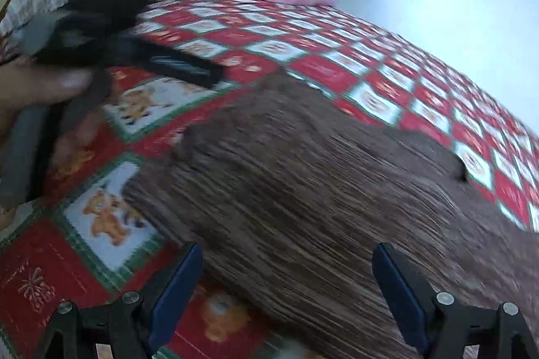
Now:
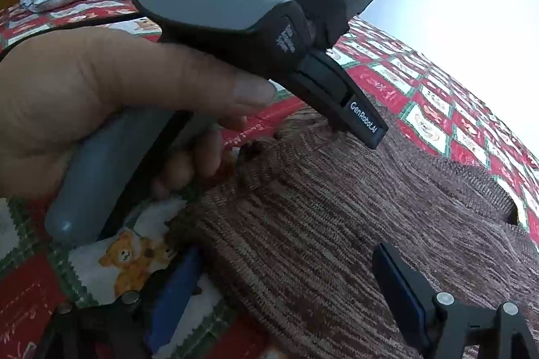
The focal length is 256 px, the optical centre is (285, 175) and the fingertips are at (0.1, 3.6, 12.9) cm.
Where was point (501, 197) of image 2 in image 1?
[449, 157]
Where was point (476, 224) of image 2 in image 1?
[401, 179]
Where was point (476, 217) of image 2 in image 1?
[404, 173]
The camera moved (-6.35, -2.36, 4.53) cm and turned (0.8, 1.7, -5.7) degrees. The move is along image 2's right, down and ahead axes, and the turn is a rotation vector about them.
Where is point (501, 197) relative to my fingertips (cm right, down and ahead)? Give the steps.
Match in image 1: (449, 157)
Lens distortion: too large to triangulate
Depth ≈ 21.6 cm
Right of the camera ≈ 25.3 cm
Down from the camera ≈ 2.5 cm
Offset = (right, down, depth) - fingertips = (25.3, 2.5, 21.6) - (0.1, 3.6, 12.9) = (25.2, -1.1, 8.7) cm
Is that point where the fingertips would close? no
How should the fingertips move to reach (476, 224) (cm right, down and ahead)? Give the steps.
Match in image 1: (401, 179)
Lens distortion: too large to triangulate
Depth ≈ 17.5 cm
Right of the camera ≈ 16.8 cm
Down from the camera ≈ 4.3 cm
Offset = (right, down, depth) - fingertips = (16.8, 4.3, 17.5) - (0.1, 3.6, 12.9) = (16.7, 0.7, 4.6) cm
Is that point where the fingertips would close? no
